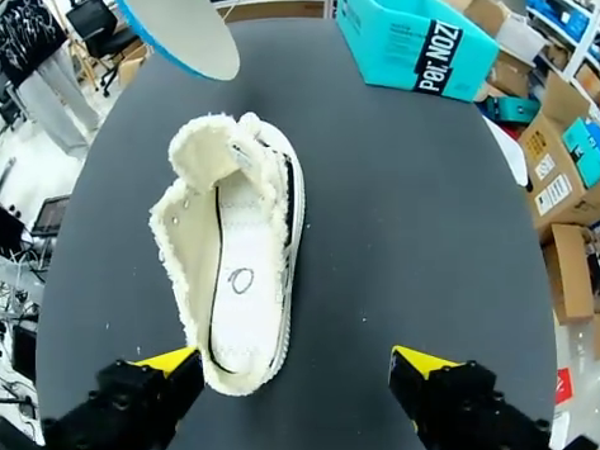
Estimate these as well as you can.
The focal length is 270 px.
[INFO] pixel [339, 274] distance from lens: 25 cm.
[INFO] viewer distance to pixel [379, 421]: 18 cm.
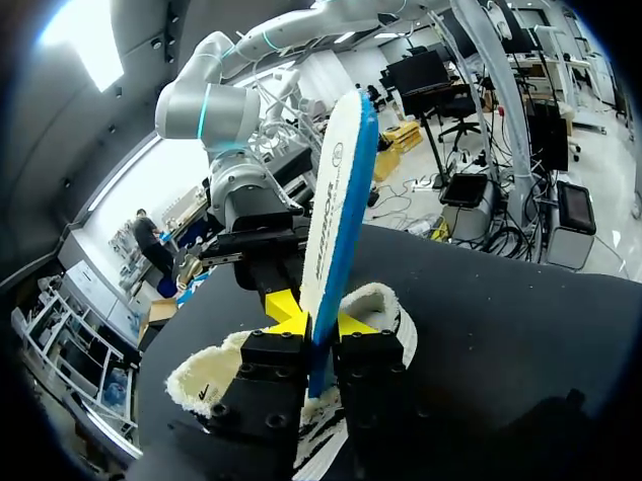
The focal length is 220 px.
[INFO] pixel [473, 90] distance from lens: 54 cm.
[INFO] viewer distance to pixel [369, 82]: 498 cm.
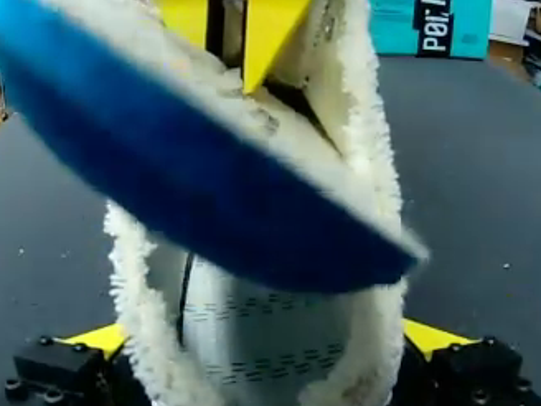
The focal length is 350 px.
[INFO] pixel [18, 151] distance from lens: 26 cm.
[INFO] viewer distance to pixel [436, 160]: 20 cm.
